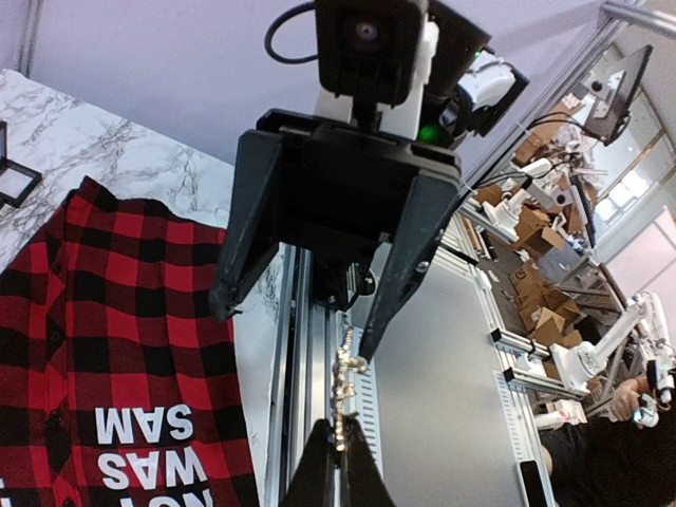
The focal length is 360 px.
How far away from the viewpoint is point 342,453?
0.07 metres

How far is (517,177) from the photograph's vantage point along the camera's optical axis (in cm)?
73.6

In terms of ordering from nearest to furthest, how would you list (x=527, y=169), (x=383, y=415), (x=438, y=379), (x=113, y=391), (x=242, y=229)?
(x=242, y=229), (x=113, y=391), (x=383, y=415), (x=438, y=379), (x=527, y=169)

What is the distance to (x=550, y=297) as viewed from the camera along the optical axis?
2.80 m

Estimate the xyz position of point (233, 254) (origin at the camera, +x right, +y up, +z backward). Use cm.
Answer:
(-3.6, -0.2, -12.6)

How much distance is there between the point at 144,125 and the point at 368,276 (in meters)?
0.55

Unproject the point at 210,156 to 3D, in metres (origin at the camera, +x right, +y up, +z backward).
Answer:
(-0.235, 0.173, -0.640)

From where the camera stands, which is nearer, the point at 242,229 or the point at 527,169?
the point at 242,229

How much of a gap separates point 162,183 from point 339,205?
0.45 m

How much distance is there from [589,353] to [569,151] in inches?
139.49

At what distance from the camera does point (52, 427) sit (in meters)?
0.23

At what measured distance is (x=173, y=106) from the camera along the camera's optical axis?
626 mm

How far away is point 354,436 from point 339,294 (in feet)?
1.67

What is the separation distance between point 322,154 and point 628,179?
4859mm

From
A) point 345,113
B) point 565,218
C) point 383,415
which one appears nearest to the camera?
point 345,113

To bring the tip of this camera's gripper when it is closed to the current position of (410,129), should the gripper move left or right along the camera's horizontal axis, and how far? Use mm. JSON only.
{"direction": "right", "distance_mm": 36}

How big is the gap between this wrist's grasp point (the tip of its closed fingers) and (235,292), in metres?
0.07

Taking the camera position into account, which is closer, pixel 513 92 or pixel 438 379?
pixel 513 92

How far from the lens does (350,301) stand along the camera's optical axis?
23.35 inches

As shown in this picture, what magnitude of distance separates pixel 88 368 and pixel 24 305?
0.10 m

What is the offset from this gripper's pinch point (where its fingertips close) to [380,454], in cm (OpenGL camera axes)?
(6.1, -22.6, -33.7)

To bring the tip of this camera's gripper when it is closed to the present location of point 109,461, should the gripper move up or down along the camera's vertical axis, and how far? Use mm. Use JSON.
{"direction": "down", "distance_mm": 141}

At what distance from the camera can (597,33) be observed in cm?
51.0

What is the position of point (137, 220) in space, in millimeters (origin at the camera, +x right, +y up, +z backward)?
(-273, 39, -447)

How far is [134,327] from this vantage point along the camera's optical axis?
0.35m

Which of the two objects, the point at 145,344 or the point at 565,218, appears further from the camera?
the point at 565,218

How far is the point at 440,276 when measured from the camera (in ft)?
2.78
